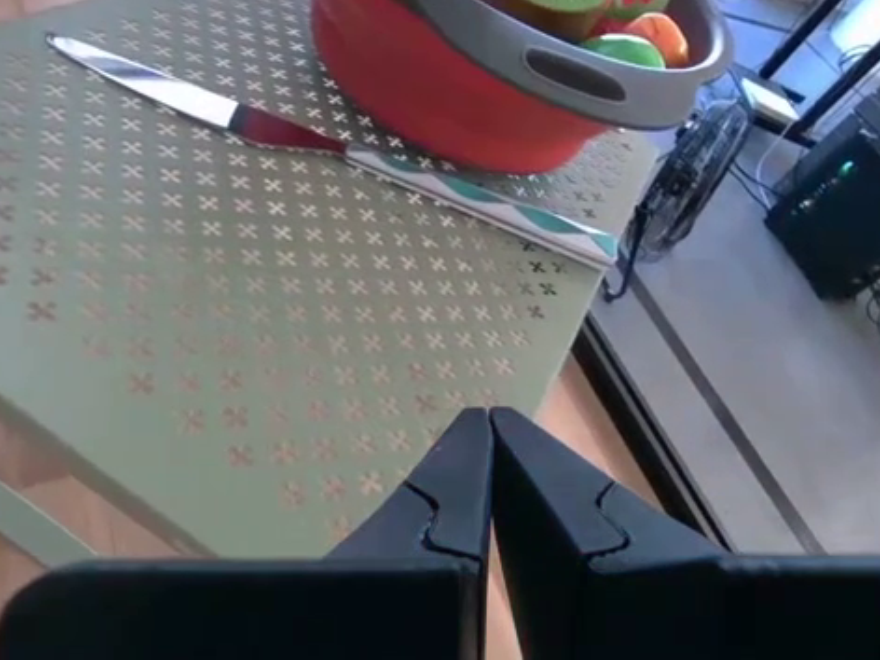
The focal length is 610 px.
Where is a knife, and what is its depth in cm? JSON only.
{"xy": [532, 222], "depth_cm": 24.8}
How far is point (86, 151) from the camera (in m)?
0.191
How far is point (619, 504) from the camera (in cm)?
6.9
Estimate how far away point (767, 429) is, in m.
1.881
